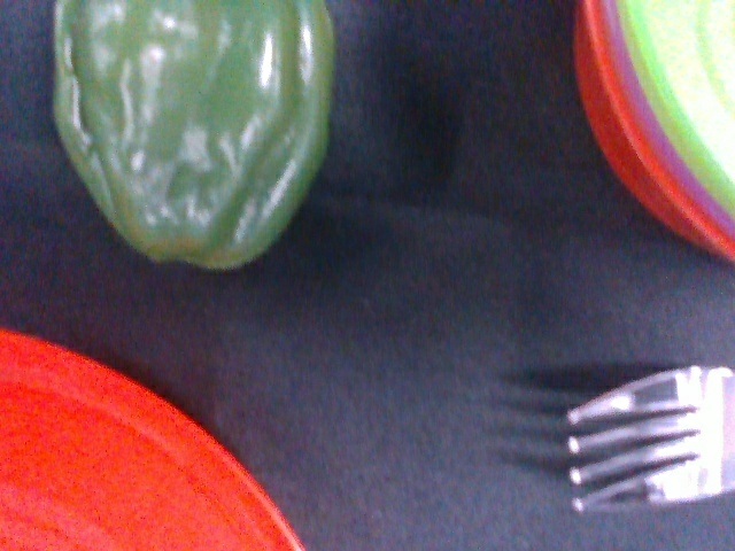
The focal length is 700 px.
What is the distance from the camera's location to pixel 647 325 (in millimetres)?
152

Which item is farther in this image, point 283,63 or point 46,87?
point 46,87

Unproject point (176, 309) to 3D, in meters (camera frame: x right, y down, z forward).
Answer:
(-0.042, 0.007, 0.154)

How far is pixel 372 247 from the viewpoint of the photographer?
15.3cm

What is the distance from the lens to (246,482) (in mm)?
137

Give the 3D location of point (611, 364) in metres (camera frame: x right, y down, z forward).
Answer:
(0.053, 0.019, 0.152)

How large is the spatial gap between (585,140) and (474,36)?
33 millimetres

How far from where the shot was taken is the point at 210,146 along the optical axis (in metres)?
0.118

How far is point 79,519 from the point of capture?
15.3 centimetres

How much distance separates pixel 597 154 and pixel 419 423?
7.0 centimetres

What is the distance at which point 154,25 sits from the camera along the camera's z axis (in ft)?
0.361

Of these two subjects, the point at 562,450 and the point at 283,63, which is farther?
the point at 562,450

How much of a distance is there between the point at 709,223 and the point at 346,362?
7.9cm

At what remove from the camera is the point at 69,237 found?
154 mm

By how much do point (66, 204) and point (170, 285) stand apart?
2.9cm

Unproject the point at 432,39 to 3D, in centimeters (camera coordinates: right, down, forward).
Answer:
(1.4, -5.1, 15.2)

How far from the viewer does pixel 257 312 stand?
15.4 centimetres

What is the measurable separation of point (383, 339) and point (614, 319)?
0.050 metres

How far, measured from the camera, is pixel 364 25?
15.3 centimetres

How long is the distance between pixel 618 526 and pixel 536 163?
0.265 feet
